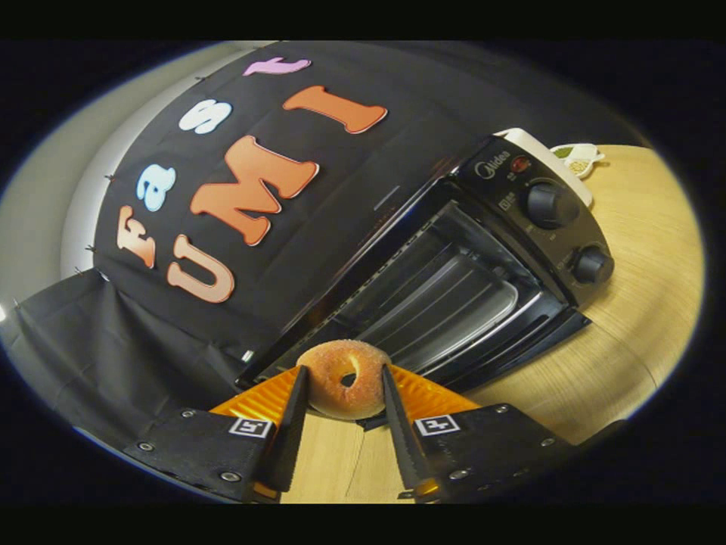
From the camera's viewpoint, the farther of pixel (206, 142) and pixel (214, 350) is pixel (214, 350).
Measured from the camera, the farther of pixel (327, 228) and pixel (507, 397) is pixel (327, 228).
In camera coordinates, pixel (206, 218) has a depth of 693 mm.
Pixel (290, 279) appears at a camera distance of 781 mm.
